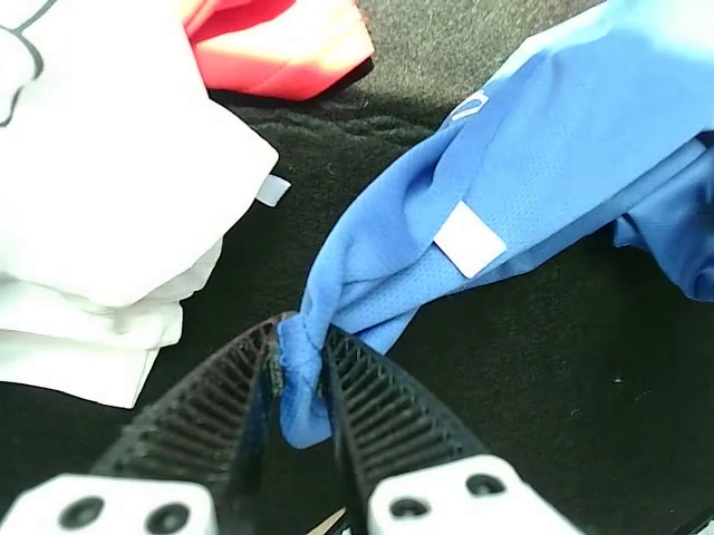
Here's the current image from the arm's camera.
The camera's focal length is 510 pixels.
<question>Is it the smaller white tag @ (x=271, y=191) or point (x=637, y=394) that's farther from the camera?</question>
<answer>point (x=637, y=394)</answer>
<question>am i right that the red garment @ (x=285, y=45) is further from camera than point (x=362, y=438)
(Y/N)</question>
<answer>Y</answer>
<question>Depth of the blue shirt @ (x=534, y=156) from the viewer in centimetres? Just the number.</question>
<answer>13.9</answer>
